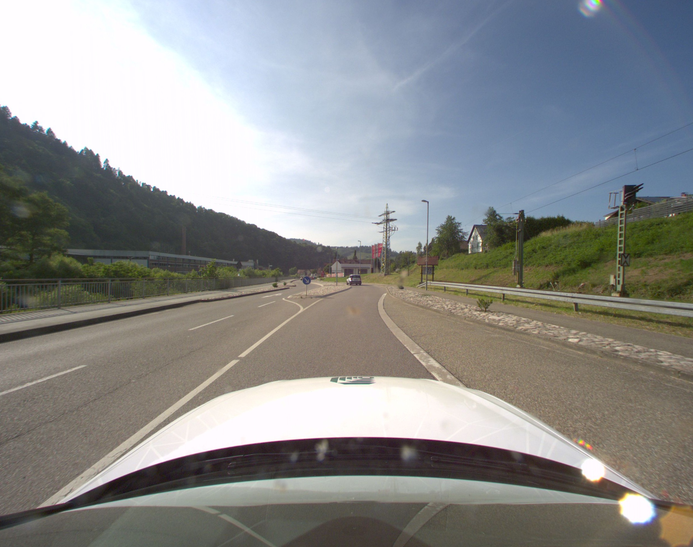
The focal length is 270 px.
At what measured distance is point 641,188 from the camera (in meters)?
15.3

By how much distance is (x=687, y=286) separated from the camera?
47.5 ft

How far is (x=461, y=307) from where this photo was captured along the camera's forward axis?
10773 mm

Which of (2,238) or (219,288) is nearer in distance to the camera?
(219,288)

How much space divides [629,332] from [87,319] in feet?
51.2

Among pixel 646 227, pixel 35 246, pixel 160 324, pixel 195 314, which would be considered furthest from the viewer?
pixel 35 246

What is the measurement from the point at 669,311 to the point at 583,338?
2.79 meters

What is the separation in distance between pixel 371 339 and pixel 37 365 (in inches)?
248

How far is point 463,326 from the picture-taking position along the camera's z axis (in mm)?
7713

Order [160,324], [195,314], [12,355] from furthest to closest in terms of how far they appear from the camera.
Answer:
[195,314] → [160,324] → [12,355]

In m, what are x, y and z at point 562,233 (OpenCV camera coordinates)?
(27.90, -5.08, 34.37)

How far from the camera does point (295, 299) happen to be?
17.3 meters

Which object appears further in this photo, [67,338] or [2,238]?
[2,238]

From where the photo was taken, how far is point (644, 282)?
16.9 metres

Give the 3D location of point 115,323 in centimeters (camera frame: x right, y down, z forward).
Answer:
(-796, 170, 929)

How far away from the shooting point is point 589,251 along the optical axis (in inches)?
1028

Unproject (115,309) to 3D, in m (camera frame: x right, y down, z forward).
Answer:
(-9.67, 1.49, 11.27)

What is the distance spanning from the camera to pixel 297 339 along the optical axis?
6514 mm

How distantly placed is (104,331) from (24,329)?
5.79 feet

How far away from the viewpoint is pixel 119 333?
7.49 meters

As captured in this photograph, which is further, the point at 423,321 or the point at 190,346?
the point at 423,321

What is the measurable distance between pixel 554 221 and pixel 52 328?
76.3m

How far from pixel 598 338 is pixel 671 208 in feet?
97.9
